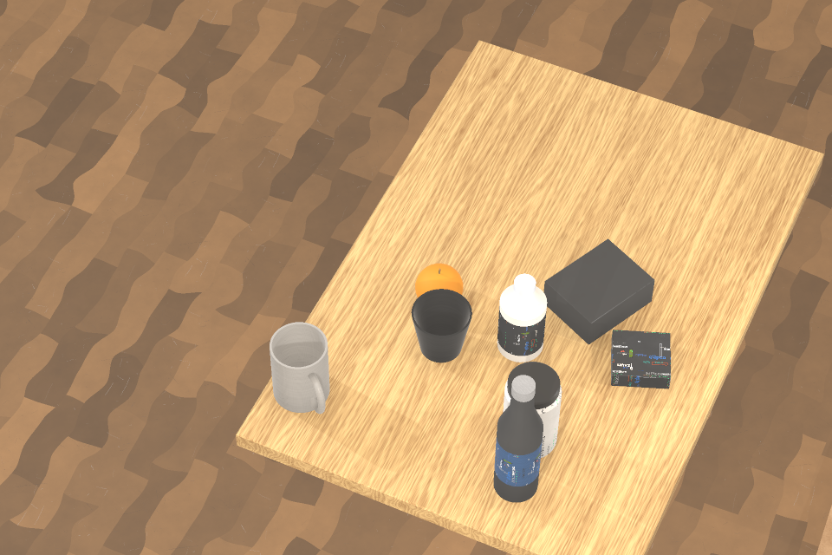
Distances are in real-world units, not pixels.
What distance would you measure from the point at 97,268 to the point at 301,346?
1.037 metres

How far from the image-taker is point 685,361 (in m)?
2.902

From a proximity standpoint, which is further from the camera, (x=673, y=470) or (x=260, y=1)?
(x=260, y=1)

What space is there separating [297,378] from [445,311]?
25.3cm

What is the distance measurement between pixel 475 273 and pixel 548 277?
4.17 inches

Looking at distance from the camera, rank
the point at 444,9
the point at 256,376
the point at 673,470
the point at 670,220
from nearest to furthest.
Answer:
1. the point at 673,470
2. the point at 670,220
3. the point at 256,376
4. the point at 444,9

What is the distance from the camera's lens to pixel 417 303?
2.868 metres

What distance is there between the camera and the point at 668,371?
2.858m

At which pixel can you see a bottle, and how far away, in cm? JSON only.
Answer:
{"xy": [518, 444], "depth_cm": 264.7}

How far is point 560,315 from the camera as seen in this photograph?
2.941 meters

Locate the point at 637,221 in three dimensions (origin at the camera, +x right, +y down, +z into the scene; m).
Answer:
(0.329, -0.083, 3.060)

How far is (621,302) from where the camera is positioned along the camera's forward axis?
2.901 meters

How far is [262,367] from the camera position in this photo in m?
3.652

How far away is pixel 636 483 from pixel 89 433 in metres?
1.167

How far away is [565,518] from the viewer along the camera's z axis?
2742mm

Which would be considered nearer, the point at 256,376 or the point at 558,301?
the point at 558,301

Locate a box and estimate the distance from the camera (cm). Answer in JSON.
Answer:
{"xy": [598, 291], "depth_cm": 291.2}

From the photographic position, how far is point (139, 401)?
360.5 cm

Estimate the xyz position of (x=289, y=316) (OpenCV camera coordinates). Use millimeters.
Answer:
(-228, 70, 3722)
